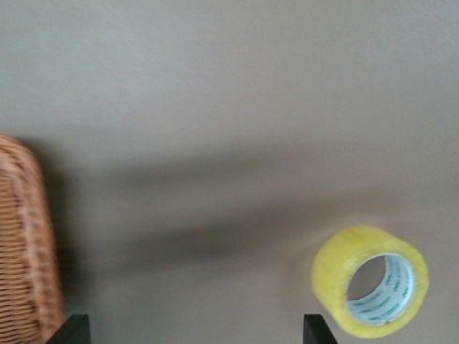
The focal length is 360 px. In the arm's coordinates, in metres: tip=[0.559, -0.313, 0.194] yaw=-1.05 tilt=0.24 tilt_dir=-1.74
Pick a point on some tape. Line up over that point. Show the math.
Tape: pixel (373, 316)
Spot straight below the gripper: (172, 203)
Offset right in the picture ≈ 0.204 m
Offset up in the picture ≈ -0.130 m
Picture right, in the arm's axes = (cos(yaw), sin(yaw)) = (cos(-1.05), sin(-1.05)) = (0.498, -0.867)
Picture up, in the arm's axes = (-sin(yaw), cos(yaw)) = (0.867, 0.498)
Move = offset right × picture right + offset up × picture up = 0.204 × (0.498, -0.867) + (-0.130) × (0.867, 0.498) = (-0.011, -0.242) m
Goal = tip + move = (0.559, -0.313) + (-0.011, -0.242) = (0.548, -0.555) m
Distance to move = √((-0.011)² + (-0.242)²) = 0.242 m
Lined up before moving (within 0.02 m)? 0.242 ≥ 0.02, so no
